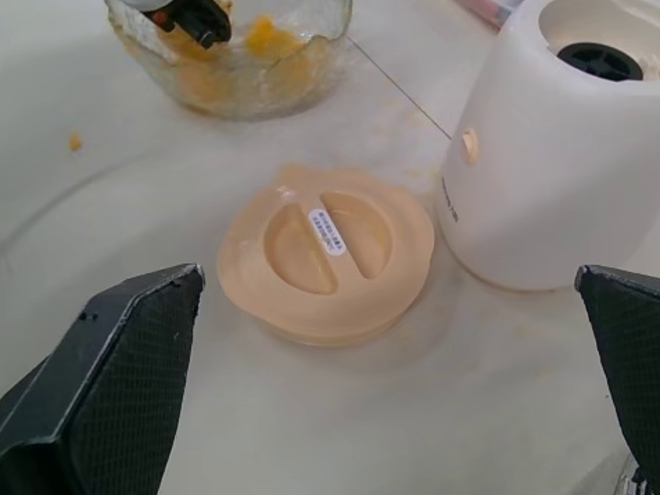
which is nearer, the surface at x=183, y=293 or the surface at x=508, y=469 The surface at x=183, y=293.
i need the depth for the surface at x=154, y=380
[cm] 7.7 cm.
is the surface at x=164, y=413 further away than 10 cm from cam
Yes or no? No.
The surface at x=247, y=167 is less than 90 cm from camera, true? Yes or no? Yes.
The surface at x=255, y=182 is how far from the camera? [cm] 39.7 cm.
